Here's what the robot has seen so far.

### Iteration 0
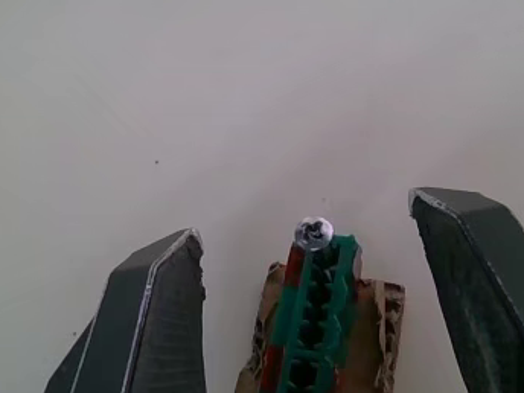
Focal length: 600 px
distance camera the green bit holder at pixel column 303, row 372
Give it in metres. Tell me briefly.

About 0.09 m from the camera.

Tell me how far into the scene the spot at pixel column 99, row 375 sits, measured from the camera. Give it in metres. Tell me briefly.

It's about 0.06 m away.


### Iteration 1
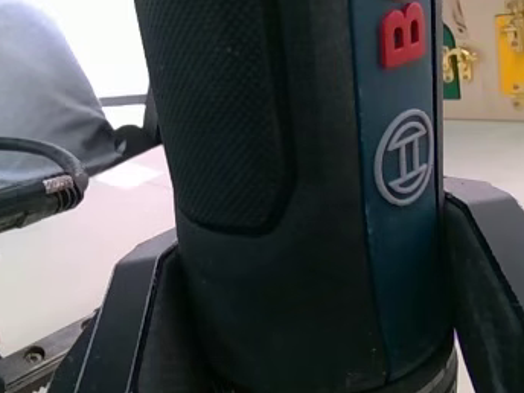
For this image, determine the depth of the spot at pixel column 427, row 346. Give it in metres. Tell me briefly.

0.08 m, roughly.

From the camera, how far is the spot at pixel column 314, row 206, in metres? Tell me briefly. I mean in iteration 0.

Somewhere near 0.12 m.

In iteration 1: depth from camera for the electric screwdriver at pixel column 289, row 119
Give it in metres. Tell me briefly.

The depth is 0.06 m.

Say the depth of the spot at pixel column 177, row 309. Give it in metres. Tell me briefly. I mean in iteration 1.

It's roughly 0.08 m from the lens.

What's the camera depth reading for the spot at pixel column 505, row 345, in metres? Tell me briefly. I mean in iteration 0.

0.07 m from the camera.

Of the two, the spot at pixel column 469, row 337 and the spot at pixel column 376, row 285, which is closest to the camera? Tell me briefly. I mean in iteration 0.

Closer: the spot at pixel column 469, row 337

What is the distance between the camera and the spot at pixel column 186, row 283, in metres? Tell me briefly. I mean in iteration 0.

It's about 0.10 m away.

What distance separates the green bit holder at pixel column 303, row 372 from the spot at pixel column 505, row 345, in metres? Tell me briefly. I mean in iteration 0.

Roughly 0.04 m.

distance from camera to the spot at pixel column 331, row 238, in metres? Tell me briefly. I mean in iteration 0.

It's about 0.10 m away.

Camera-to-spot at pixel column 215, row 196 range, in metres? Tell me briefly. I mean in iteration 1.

I'd say 0.07 m.

